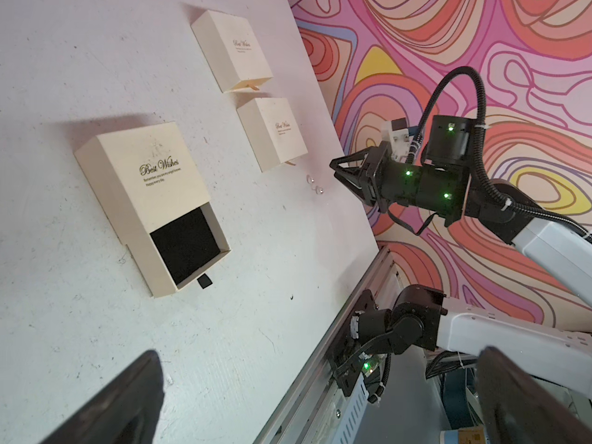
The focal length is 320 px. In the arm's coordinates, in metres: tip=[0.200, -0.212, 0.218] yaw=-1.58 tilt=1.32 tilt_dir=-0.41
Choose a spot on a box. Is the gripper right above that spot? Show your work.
Box: pixel (137, 164)
Going straight down, the gripper lands at: (26, 404)
Error right in the image ≈ -0.007 m (measured in the arm's xy plane; from this camera angle, the point appears right of the landing spot)
Error up in the image ≈ 0.152 m
Image right, in the arm's axes = (cos(yaw), sin(yaw)) = (cos(-1.58), sin(-1.58)) = (-0.009, -1.000)
Image up, in the arm's axes = (-sin(yaw), cos(yaw)) = (1.000, -0.009)
Move = error right × image right + error up × image up = -0.007 × (-0.009, -1.000) + 0.152 × (1.000, -0.009) = (0.152, 0.006) m
New position = tip + move = (0.200, -0.212) + (0.152, 0.006) = (0.352, -0.206) m
Length of the move = √(0.152² + 0.006²) = 0.152 m
Lined up (within 0.02 m)? 0.152 ≥ 0.02, so no
